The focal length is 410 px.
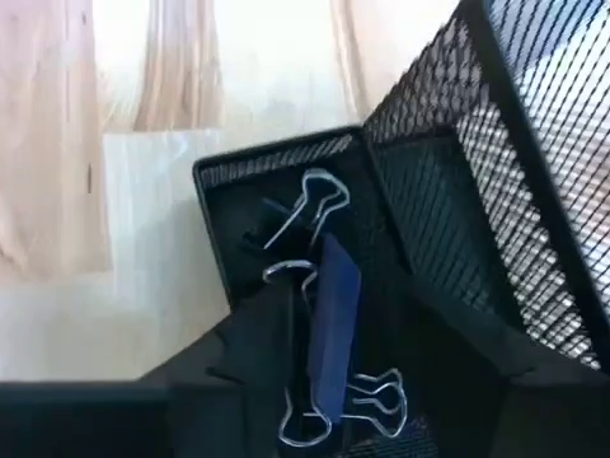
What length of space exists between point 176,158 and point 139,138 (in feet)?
0.05

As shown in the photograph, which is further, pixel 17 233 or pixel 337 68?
pixel 337 68

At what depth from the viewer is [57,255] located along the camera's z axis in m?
0.14

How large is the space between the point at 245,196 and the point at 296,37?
0.08 meters

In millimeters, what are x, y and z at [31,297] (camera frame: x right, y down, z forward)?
(-89, 22, 136)

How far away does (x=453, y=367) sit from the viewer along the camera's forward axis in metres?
0.07

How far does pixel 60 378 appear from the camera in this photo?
13.4 centimetres

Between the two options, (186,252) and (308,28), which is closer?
(186,252)

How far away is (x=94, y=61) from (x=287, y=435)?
147 mm

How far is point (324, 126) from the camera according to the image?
0.549ft

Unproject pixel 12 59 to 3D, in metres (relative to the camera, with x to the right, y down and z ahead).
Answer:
(-0.102, -0.059, 0.145)

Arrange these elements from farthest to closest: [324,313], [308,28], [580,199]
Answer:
[580,199] > [308,28] > [324,313]

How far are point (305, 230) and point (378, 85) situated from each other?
0.08 metres

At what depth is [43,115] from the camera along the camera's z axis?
5.70 inches

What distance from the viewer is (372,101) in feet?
0.57

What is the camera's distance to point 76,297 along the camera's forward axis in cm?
13.8

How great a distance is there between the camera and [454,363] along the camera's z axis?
0.07 meters

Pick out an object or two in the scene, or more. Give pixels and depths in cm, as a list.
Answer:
- blue binder clip (332, 333): 11.9 cm
